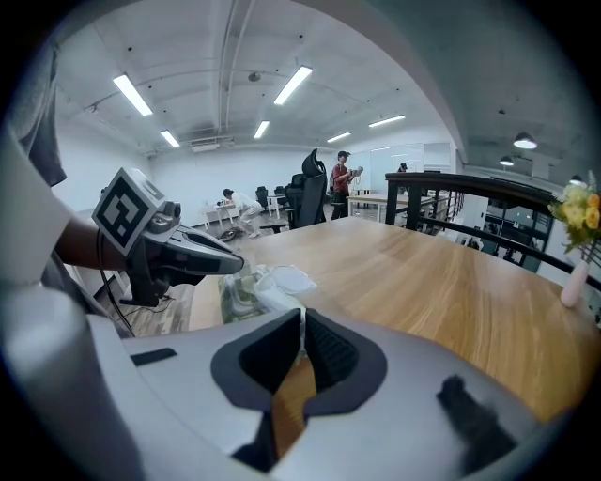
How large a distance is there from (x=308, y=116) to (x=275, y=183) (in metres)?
2.87

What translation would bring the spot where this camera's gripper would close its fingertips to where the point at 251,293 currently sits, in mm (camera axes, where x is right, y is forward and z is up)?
(-66, 73, -18)

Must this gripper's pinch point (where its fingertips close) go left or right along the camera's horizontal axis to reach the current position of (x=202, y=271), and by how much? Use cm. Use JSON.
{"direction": "left", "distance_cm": 12.3}

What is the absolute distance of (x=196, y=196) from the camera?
4.38 m

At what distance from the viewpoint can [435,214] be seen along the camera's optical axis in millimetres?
1446

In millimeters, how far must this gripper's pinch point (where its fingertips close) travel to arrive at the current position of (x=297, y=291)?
101

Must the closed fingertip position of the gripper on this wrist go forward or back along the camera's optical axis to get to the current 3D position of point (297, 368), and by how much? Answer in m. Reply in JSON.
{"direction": "forward", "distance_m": 0.034}

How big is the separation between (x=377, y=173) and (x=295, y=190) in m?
4.60

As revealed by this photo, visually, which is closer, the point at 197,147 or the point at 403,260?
the point at 403,260

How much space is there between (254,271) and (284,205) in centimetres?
577.2

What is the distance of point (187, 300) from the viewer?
4.202ft

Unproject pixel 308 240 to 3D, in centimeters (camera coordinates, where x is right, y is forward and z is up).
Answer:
(1.4, 53.9, 0.0)

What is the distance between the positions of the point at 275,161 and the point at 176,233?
621.5 cm

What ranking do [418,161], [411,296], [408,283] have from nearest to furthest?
[411,296] → [408,283] → [418,161]

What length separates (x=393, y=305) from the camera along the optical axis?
0.22 meters

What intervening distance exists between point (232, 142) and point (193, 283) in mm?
5912

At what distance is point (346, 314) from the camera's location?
0.22 metres

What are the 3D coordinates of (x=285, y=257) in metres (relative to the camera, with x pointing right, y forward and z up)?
(-0.057, 0.424, -0.051)

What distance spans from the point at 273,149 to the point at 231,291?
6374 mm

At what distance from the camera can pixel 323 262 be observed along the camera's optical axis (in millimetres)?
380

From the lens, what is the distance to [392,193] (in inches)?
30.33

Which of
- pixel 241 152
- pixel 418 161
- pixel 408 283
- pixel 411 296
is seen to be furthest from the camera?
pixel 241 152

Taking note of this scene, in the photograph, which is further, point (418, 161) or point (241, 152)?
point (241, 152)

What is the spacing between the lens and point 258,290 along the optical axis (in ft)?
0.60

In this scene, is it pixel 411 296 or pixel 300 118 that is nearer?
pixel 411 296

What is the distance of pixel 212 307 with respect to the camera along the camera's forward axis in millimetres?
238

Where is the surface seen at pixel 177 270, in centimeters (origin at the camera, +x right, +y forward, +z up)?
(-15.6, 13.9, -3.6)
